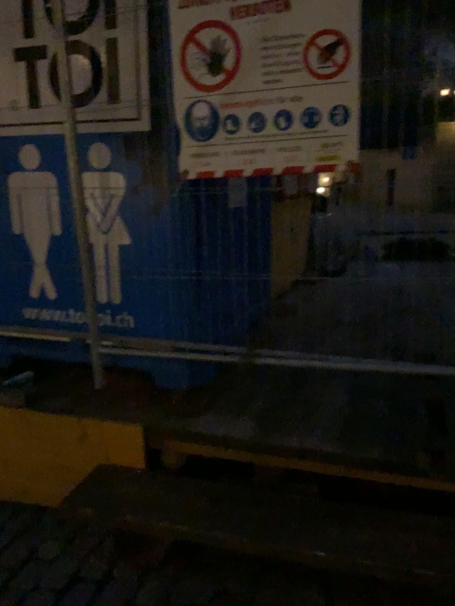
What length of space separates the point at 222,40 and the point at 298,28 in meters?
0.24

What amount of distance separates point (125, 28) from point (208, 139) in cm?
53

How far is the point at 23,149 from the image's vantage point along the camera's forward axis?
2035mm

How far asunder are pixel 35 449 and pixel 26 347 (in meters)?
0.44

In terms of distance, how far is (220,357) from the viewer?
1923 millimetres

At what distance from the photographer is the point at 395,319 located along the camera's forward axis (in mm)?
3234

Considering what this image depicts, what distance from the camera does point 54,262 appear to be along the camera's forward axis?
211 centimetres

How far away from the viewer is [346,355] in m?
2.80

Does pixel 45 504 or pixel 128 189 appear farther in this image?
pixel 45 504

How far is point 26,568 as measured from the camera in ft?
6.11

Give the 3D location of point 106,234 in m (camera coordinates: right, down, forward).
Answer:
(-0.47, -0.24, 2.00)

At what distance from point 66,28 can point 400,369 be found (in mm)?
1704

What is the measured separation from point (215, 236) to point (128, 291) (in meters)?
0.44

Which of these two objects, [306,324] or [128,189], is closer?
[128,189]

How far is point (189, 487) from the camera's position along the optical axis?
1849 mm

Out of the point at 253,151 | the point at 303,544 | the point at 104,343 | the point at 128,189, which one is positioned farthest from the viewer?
the point at 104,343

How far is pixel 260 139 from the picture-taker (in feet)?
5.40

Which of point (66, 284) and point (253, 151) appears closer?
point (253, 151)

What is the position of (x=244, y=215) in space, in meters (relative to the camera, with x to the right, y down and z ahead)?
(0.09, -0.43, 2.67)

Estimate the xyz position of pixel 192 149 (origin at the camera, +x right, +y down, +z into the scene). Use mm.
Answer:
(-117, -501, 1724)

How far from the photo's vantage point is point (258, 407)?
209cm

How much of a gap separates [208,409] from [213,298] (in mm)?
469

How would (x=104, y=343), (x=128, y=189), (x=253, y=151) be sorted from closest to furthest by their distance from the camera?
(x=253, y=151), (x=128, y=189), (x=104, y=343)
